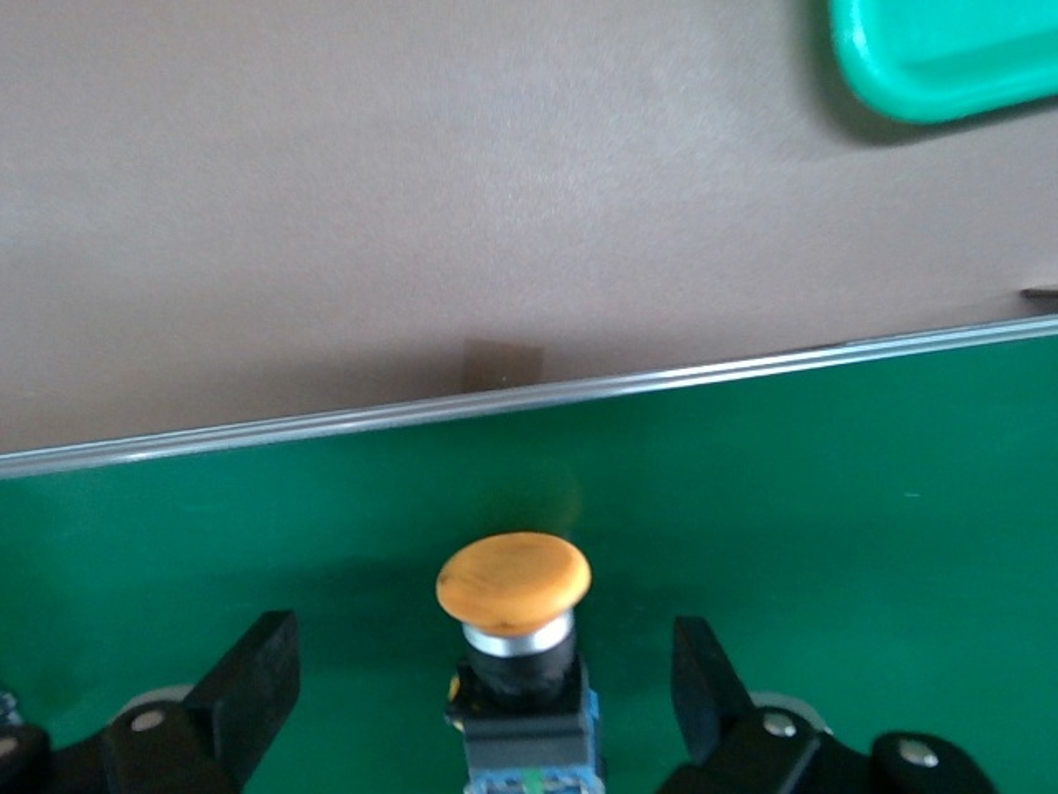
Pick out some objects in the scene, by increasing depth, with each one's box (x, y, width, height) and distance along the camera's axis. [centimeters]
orange push button switch: [436, 531, 156, 106], 15.7 cm
green plastic tray: [0, 336, 1058, 458], 17.5 cm
green plastic tray: [832, 0, 226, 122], 21.1 cm

